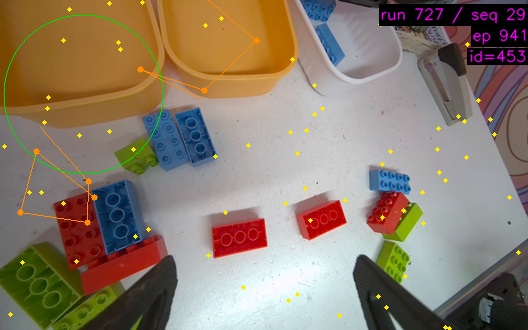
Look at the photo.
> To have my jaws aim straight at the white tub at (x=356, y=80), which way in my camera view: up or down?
The gripper should go up.
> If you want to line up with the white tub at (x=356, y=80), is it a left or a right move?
Right for the white tub at (x=356, y=80).
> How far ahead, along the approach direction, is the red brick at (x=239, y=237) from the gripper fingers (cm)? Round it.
About 10 cm, forward only.
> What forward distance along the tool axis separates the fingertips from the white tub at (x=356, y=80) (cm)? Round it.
Estimated 22 cm.
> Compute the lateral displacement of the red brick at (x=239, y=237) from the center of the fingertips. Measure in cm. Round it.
Close to 3 cm left.
